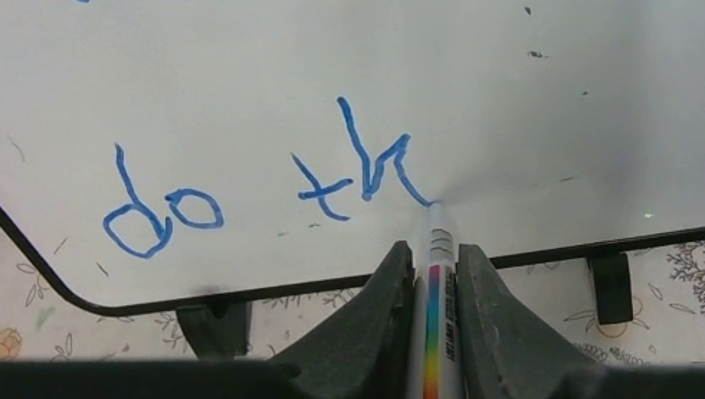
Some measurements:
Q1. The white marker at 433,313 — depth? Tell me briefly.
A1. Estimated at 116 mm.

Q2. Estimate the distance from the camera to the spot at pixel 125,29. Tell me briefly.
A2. About 198 mm from the camera.

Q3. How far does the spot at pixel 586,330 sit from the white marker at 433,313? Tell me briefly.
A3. Close to 148 mm.

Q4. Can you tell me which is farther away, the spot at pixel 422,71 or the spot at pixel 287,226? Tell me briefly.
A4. the spot at pixel 287,226

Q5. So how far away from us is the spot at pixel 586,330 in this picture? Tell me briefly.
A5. I'd estimate 239 mm.

